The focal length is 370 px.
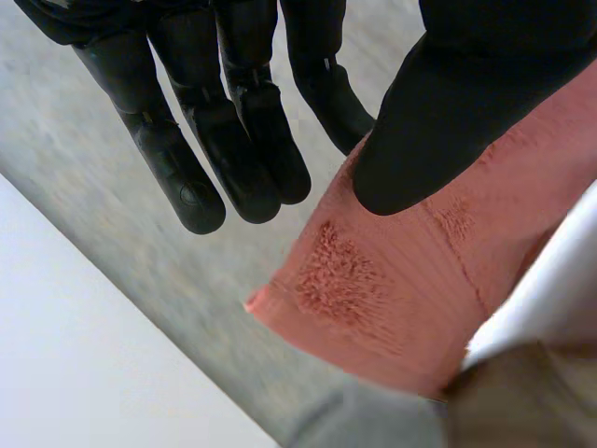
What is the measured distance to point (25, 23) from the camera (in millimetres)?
630

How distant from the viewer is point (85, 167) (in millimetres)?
618

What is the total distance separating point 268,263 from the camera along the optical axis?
595mm

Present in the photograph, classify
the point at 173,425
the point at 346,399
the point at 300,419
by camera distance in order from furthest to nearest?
the point at 300,419 → the point at 173,425 → the point at 346,399

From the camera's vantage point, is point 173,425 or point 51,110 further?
point 51,110

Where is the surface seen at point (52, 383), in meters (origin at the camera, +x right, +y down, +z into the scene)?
(-0.288, 0.182, 0.424)

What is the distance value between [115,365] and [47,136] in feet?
1.358

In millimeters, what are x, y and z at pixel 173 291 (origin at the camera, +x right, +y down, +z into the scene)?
(-208, 107, 606)

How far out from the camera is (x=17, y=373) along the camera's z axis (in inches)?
16.49

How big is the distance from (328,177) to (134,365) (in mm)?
395

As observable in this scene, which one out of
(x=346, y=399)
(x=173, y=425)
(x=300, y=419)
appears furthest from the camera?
(x=300, y=419)

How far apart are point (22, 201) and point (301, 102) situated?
498 mm

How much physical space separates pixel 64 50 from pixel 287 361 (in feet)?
2.127

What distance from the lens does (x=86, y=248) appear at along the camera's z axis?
616 millimetres

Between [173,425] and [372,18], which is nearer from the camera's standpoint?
[173,425]

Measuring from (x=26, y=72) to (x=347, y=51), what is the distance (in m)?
0.551

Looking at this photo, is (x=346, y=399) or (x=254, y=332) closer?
(x=346, y=399)

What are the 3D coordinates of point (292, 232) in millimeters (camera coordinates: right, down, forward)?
(-11, 9, 594)

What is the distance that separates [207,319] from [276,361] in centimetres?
13.2

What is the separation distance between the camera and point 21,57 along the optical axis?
629 millimetres

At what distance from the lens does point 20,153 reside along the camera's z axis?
0.626 meters

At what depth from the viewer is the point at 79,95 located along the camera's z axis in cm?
62.1

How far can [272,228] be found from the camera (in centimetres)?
59.6
